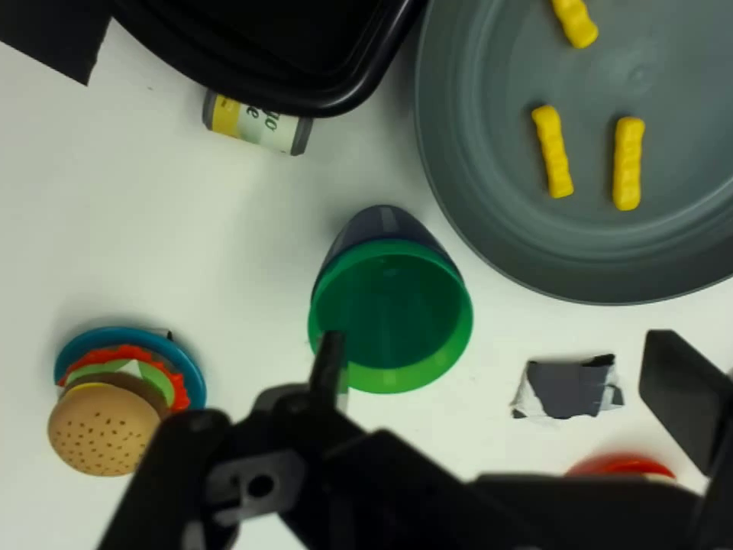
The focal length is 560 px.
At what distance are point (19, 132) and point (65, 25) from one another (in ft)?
0.219

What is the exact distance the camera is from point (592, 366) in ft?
1.283

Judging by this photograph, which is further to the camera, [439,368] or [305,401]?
[439,368]

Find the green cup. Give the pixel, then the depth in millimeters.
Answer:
(390,312), 329 millimeters

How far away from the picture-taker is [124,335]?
36.6 centimetres

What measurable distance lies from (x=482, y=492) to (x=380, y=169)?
0.866 ft

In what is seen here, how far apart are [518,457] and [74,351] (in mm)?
335

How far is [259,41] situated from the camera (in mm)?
293

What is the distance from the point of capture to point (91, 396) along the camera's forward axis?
1.091ft

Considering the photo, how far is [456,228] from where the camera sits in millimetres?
311

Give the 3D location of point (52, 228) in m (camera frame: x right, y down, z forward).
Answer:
(-0.190, -0.028, 0.345)

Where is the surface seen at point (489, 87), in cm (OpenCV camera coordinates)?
(6.7, -10.2, 30.4)

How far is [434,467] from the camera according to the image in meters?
0.090

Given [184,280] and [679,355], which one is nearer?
[679,355]

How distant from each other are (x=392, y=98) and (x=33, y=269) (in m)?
0.246

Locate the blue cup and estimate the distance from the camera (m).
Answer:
(388, 221), 0.299 m

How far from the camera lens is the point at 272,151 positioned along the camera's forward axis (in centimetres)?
32.6

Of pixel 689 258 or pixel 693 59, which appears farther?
pixel 689 258

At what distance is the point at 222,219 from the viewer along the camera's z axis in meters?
0.345
